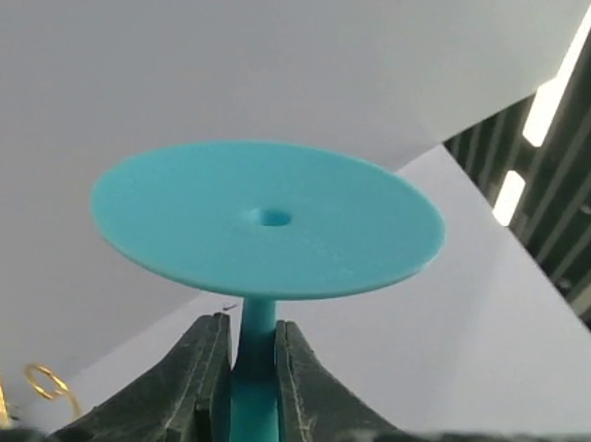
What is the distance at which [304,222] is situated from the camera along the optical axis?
11.0 cm

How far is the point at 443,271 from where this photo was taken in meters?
0.98

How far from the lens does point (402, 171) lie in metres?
1.05

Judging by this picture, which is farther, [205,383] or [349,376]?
[349,376]

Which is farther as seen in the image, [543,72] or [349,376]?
[543,72]

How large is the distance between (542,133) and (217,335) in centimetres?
297.5

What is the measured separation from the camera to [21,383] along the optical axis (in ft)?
3.06

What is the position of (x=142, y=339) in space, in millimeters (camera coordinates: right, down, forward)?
(-287, 222, 1011)

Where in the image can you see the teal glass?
[266,222]

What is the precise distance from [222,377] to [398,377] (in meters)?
0.86

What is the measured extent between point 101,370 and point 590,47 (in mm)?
2229

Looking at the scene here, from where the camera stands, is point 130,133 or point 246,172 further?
point 130,133

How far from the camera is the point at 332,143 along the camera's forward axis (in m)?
0.87

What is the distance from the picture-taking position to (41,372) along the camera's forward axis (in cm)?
91.9

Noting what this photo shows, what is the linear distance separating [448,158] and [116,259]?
0.62 m

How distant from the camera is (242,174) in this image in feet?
0.41

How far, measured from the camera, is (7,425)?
89.0cm

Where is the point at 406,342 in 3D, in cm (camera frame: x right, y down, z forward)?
(18.9, 20.7, 93.7)
